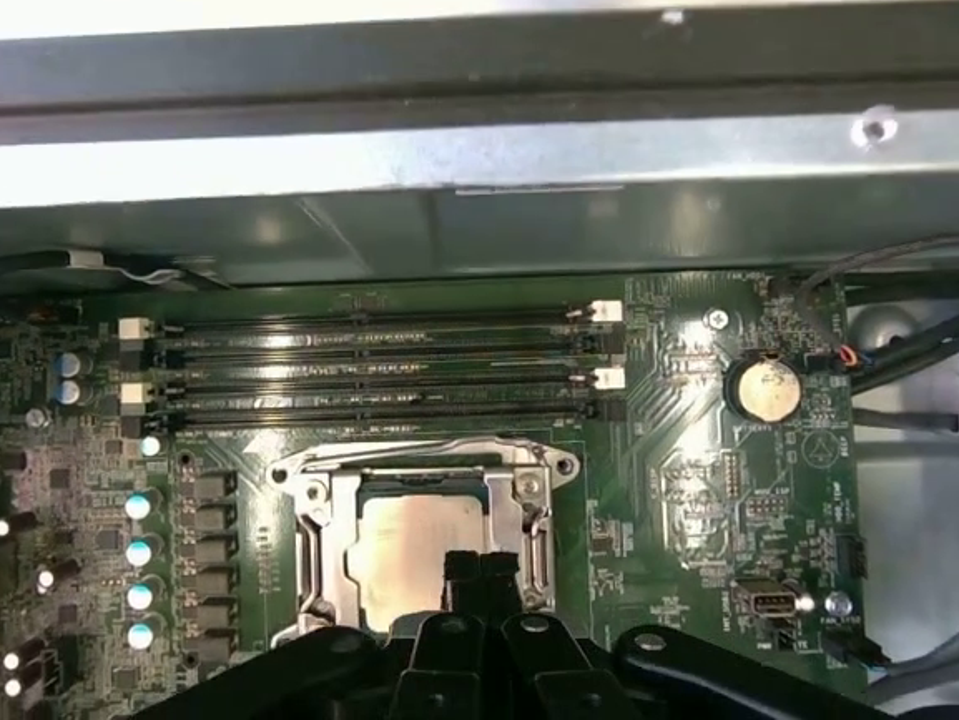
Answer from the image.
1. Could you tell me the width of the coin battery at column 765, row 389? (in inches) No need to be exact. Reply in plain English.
About 1 in.
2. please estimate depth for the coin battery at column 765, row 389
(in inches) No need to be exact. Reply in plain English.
8 in or so.
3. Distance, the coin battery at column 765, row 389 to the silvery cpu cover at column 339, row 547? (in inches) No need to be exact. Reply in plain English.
~6 in
